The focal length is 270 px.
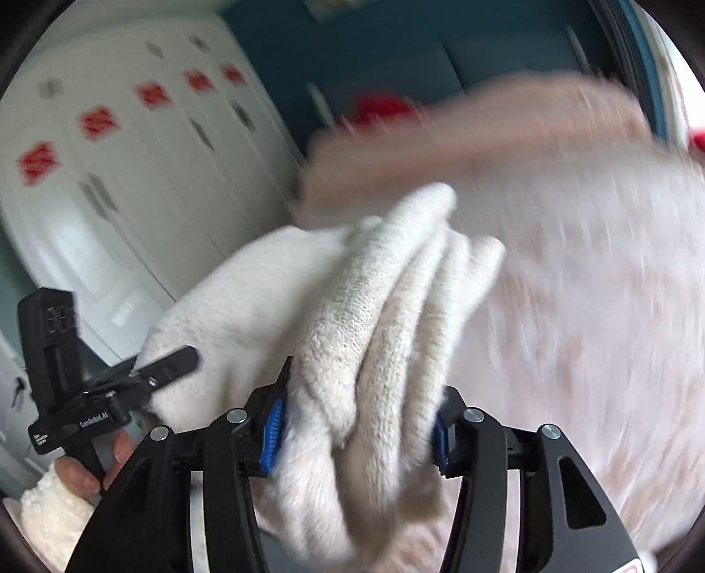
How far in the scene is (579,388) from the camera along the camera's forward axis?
0.789ft

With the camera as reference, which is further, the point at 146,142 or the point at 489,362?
the point at 146,142

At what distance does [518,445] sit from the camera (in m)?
0.064

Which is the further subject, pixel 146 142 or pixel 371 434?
pixel 146 142

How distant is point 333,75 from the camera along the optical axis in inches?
55.77

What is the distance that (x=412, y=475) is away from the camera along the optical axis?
0.253 feet

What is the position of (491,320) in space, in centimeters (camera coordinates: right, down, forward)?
(21.1, 3.6, 38.5)

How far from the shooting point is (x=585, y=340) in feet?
0.906

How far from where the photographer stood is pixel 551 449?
5.4cm

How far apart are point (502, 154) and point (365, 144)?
55.6 centimetres

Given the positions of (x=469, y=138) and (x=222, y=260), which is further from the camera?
(x=222, y=260)

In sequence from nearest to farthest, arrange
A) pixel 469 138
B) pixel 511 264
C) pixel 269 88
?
pixel 511 264
pixel 469 138
pixel 269 88

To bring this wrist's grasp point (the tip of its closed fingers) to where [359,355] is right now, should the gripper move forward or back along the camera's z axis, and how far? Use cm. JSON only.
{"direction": "back", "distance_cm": 3.1}

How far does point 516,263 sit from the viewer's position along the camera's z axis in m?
0.442

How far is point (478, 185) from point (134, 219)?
4.539ft

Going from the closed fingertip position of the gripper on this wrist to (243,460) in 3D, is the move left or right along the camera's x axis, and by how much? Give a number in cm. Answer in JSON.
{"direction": "left", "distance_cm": 3.3}

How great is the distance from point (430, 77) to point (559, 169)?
1.166m

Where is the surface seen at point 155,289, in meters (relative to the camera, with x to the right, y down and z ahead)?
(-0.905, -0.034, 1.005)

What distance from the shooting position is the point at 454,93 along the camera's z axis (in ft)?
4.090

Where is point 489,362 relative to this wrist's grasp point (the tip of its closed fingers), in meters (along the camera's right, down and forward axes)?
(0.180, 0.052, 0.200)

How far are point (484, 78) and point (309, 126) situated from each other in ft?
4.361

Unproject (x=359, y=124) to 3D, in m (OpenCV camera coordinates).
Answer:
(0.026, -0.871, 1.182)

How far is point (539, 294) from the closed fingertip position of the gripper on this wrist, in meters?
0.386

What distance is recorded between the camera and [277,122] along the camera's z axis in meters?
1.797

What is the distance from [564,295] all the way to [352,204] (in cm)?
81.7

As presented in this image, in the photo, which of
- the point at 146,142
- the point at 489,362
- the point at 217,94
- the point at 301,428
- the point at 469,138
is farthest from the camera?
the point at 217,94

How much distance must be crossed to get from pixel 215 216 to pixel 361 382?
5.023 ft
